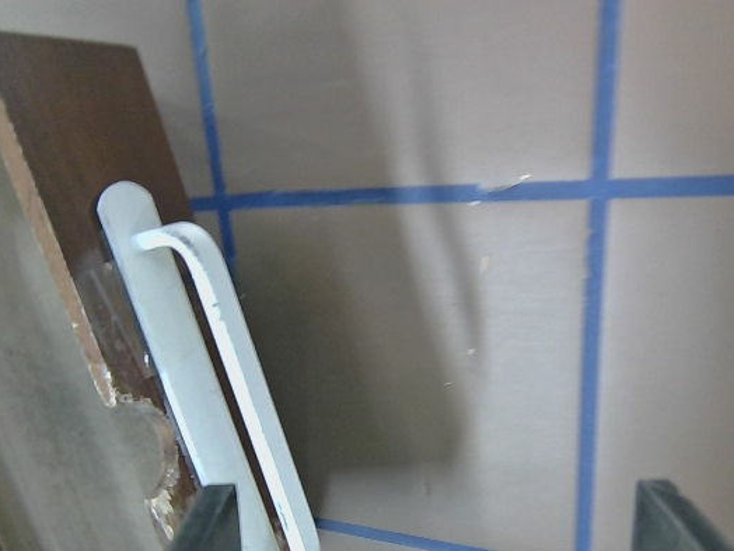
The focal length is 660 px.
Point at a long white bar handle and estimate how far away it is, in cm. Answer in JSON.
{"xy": [142, 241], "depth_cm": 25.5}
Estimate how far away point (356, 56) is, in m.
0.36
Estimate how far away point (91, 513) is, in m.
0.39
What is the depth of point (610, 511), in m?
0.39
